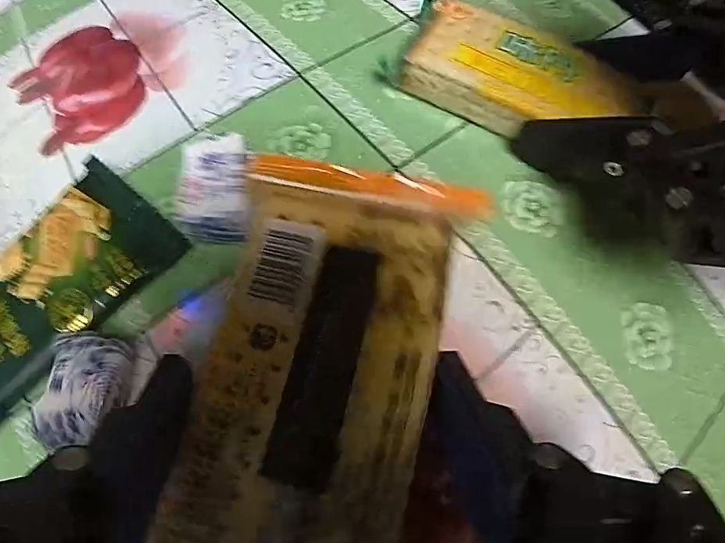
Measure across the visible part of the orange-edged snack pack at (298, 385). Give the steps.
True size ≈ 5.1 cm
Edge pixels: (206, 360), (424, 419)
Size in the image = sqrt((424 - 206)^2 + (419 - 360)^2) = 226 px
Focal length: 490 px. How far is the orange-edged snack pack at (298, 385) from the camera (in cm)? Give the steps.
Depth = focal length * true size / size in the image = 490 * 5.1 / 226 = 11.1 cm
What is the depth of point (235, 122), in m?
0.17
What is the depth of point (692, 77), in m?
0.17
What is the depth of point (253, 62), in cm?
18.8
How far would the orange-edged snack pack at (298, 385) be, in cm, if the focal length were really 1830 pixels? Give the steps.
Depth = focal length * true size / size in the image = 1830 * 5.1 / 226 = 41.3 cm
